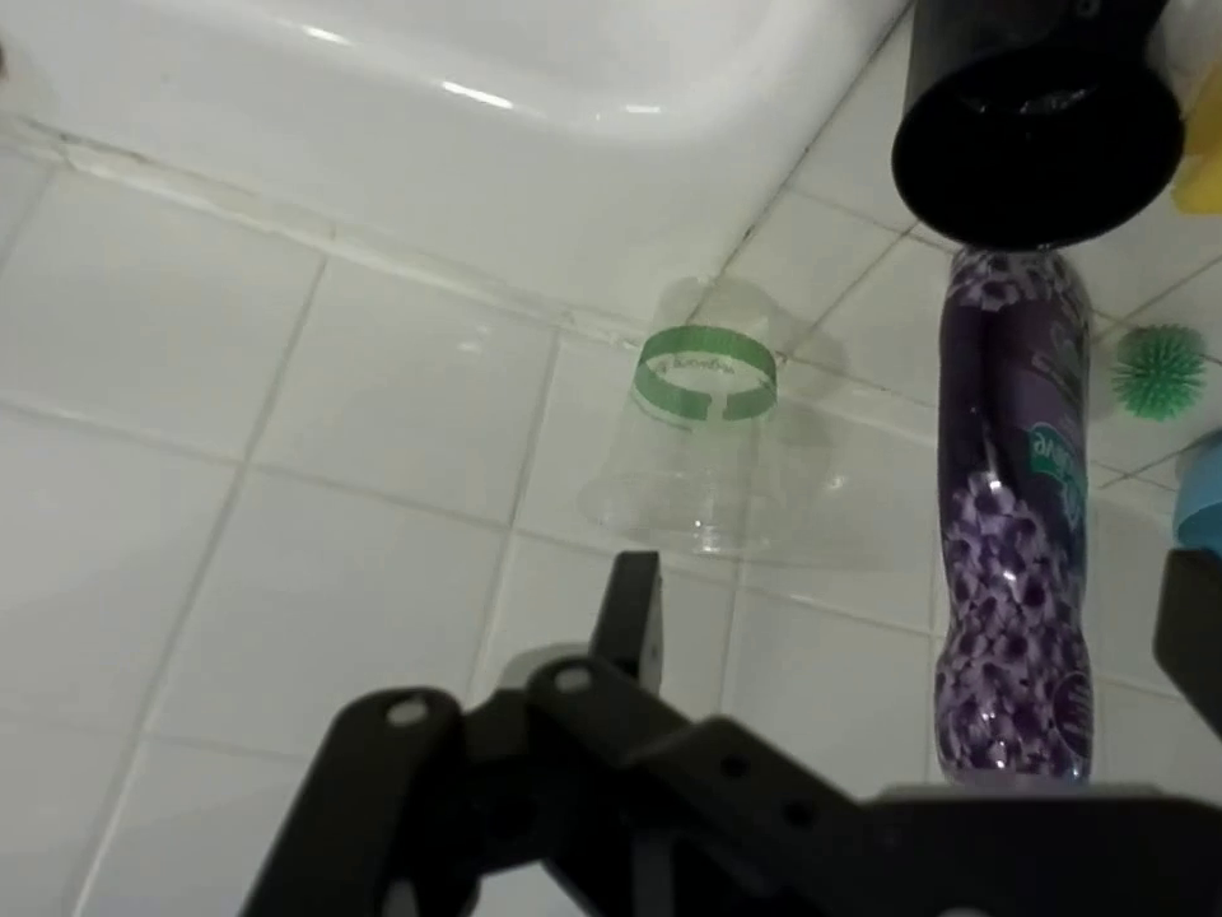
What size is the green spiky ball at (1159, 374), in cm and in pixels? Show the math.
Physical span ≈ 4.2 cm
Edge pixels: (1159, 324), (1159, 420)
Span in the image = 420 - 324 = 96 px
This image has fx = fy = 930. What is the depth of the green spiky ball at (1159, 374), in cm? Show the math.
Depth = focal length * physical span / span in the image = 930 * 4.2 / 96 = 40.7 cm
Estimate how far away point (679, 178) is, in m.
0.36
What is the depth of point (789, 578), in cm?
46.1
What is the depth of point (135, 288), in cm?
38.0
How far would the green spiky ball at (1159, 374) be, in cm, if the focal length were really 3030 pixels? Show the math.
Depth = focal length * physical span / span in the image = 3030 * 4.2 / 96 = 132.6 cm
